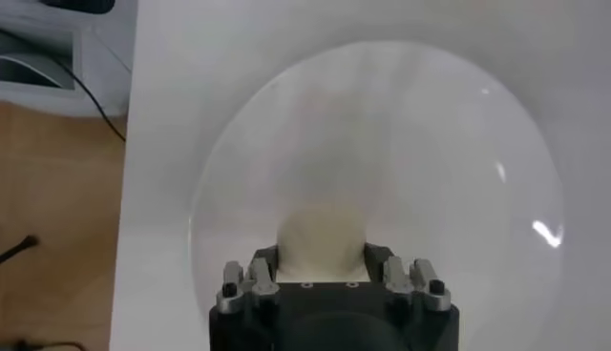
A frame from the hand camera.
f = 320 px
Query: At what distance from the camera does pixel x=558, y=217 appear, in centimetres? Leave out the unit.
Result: 27.7
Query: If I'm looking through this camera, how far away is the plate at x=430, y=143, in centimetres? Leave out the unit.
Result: 26.5
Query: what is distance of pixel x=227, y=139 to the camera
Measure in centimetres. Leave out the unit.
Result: 23.6
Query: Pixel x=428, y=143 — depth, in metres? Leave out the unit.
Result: 0.265
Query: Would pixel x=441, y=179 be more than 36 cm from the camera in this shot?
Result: no
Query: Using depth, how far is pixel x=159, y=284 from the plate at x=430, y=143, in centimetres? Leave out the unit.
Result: 25.0
